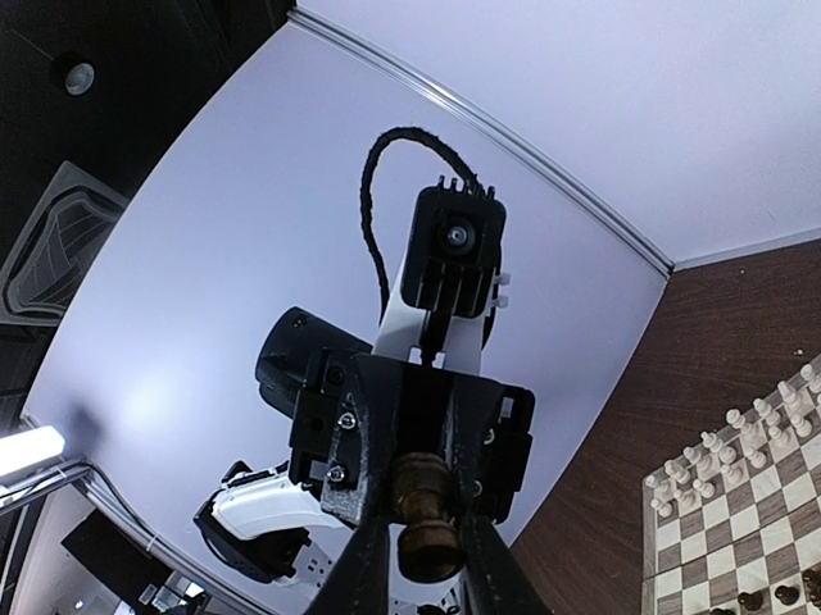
What lateral correction lines the TCP up with the board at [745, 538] in cm? Reply in plain English.
To be in line with the board, the fingertips should slide 30 cm right.
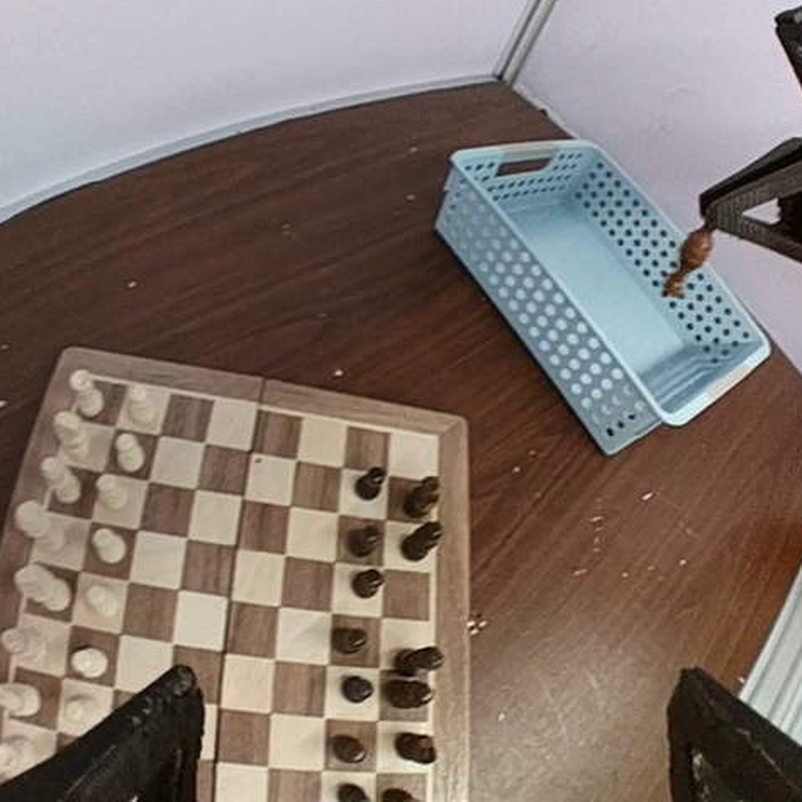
What lateral correction lines the TCP up with the dark pawn at [423, 497] in cm? Reply in plain English.
To be in line with the dark pawn at [423, 497], the fingertips should slide 1 cm left.
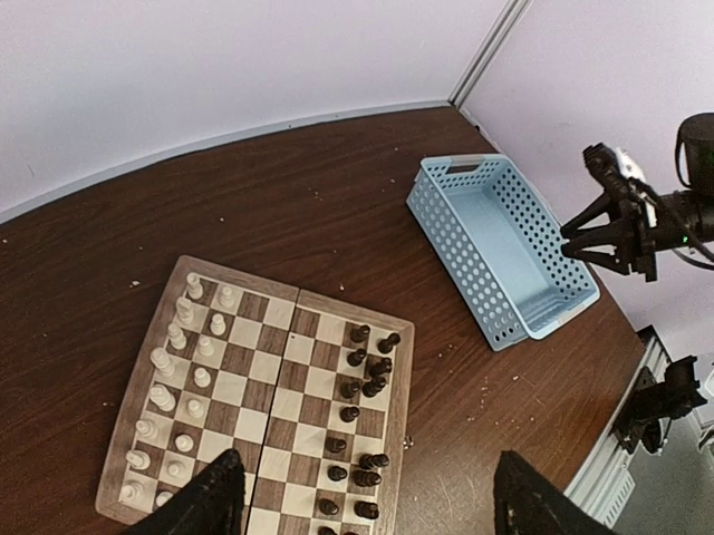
What lateral correction lines the TCP up with the board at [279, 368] in cm? Reply in plain English.
To be in line with the board, the fingertips should slide 9 cm left.
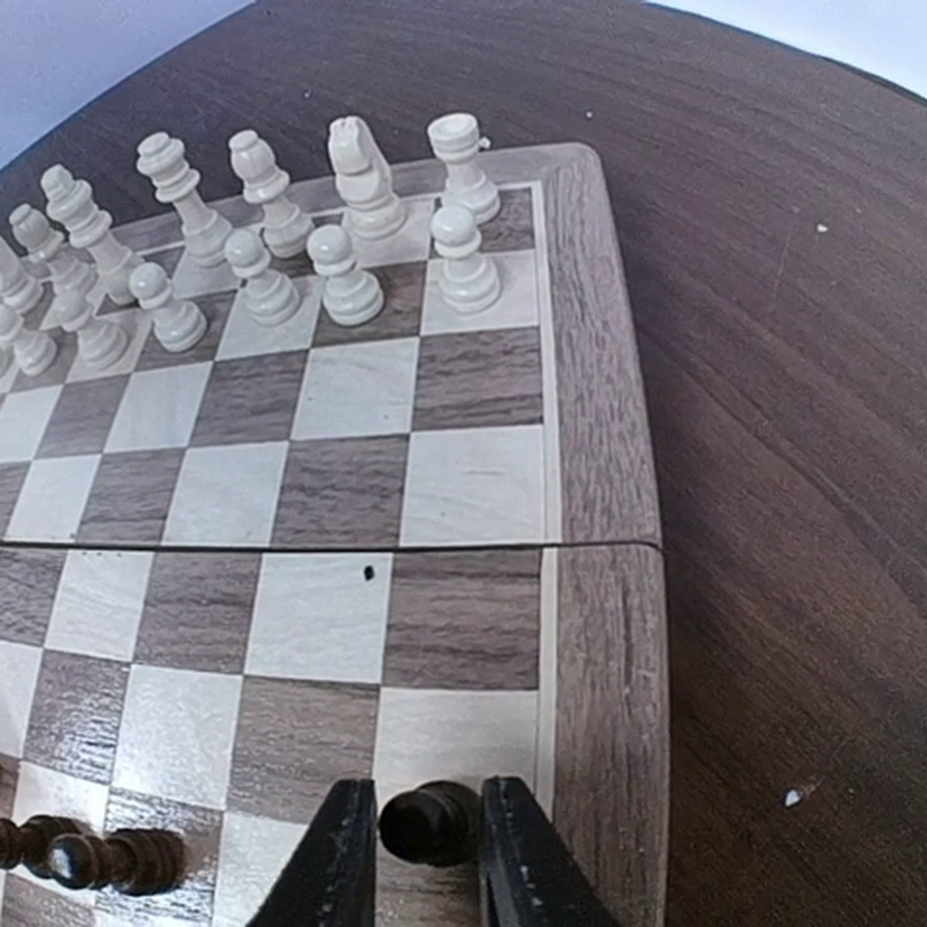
What lateral correction lines the TCP up with the board at [211, 580] in cm? Reply in plain English.
To be in line with the board at [211, 580], the fingertips should slide 5 cm left.
